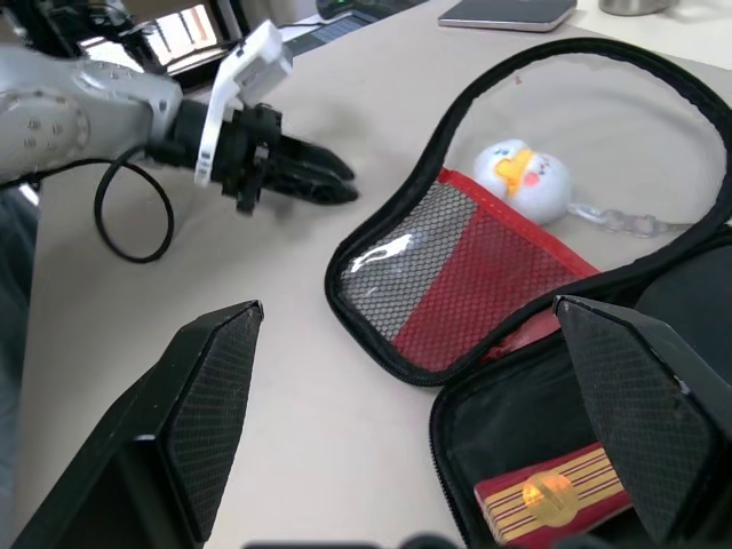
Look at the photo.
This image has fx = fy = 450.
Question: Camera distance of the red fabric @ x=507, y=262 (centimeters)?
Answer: Estimated at 25.5 cm.

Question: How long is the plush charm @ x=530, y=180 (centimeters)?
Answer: Estimated 6.3 cm.

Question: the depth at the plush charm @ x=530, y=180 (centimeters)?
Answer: That's 27.8 cm.

